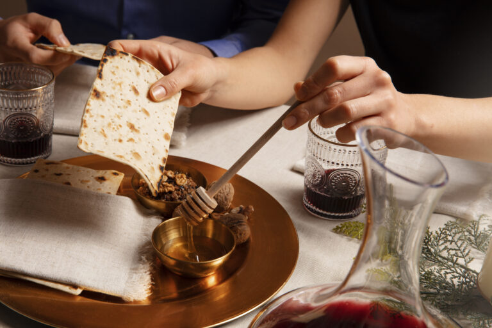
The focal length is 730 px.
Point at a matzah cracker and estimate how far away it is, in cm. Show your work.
Position in the image: (129, 117)
Edges: (108, 47), (153, 194)
Span in the image = sqrt((153 - 108)**2 + (194 - 47)**2) = 154 px
Real span ~ 15.2 cm
Depth = focal length * real span / span in the image = 730 * 15.2 / 154 = 72.1 cm
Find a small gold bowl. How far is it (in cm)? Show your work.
Position in the image: (203, 241)
Edges: (152, 243), (234, 248)
Span in the image = sqrt((234 - 152)**2 + (248 - 243)**2) = 82 px
Real span ~ 7.7 cm
Depth = focal length * real span / span in the image = 730 * 7.7 / 82 = 68.5 cm
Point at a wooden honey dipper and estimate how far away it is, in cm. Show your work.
Position in the image: (205, 197)
Edges: (184, 218), (299, 102)
Span in the image = sqrt((299 - 184)**2 + (218 - 102)**2) = 163 px
Real span ~ 15.0 cm
Depth = focal length * real span / span in the image = 730 * 15.0 / 163 = 67.2 cm
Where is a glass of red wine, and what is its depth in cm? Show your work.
Position in the image: (332, 175)
Edges: (315, 118), (341, 219)
Span in the image = sqrt((341 - 315)**2 + (219 - 118)**2) = 104 px
Real span ~ 10.7 cm
Depth = focal length * real span / span in the image = 730 * 10.7 / 104 = 75.1 cm
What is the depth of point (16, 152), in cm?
79.0
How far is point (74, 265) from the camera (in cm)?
63.9
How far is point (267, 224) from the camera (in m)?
0.736
